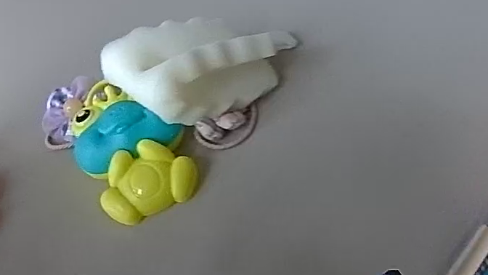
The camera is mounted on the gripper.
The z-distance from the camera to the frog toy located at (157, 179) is 20 cm.
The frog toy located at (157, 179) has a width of 3 cm.
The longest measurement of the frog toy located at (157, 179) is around 5 cm.
